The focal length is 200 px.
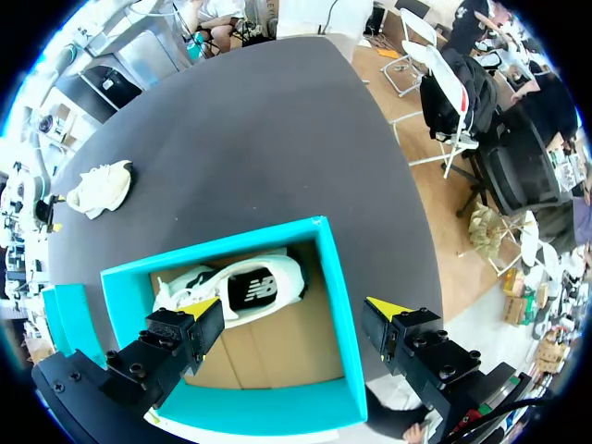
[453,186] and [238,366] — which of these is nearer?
[238,366]

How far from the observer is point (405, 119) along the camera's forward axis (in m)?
1.169

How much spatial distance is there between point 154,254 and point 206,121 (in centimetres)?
32.9

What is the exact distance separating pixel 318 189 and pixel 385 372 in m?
0.396

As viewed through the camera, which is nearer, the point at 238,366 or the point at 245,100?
the point at 238,366

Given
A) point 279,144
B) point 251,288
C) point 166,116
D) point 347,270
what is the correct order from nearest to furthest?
point 251,288 → point 347,270 → point 279,144 → point 166,116

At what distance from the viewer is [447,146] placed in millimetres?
1087

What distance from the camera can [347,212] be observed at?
34.0 centimetres

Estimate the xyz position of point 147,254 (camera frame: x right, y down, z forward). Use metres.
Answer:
(-0.327, 0.062, 0.344)

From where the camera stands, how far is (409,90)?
1.113m

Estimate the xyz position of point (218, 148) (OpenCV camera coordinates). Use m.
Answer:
(-0.160, -0.166, 0.370)

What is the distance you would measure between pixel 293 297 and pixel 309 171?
22.8cm

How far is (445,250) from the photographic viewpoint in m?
1.031

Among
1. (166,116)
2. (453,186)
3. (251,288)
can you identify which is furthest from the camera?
(453,186)

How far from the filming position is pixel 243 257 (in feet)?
1.076

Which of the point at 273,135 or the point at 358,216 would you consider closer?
the point at 358,216

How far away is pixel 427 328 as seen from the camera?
0.061m

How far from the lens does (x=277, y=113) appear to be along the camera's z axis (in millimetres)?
378

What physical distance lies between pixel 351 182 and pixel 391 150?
129 mm

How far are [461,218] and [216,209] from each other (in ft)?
5.060

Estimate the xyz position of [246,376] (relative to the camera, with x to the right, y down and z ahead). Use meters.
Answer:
(-0.094, 0.294, 0.296)

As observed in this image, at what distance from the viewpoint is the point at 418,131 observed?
115.0cm

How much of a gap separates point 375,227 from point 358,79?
39.7cm
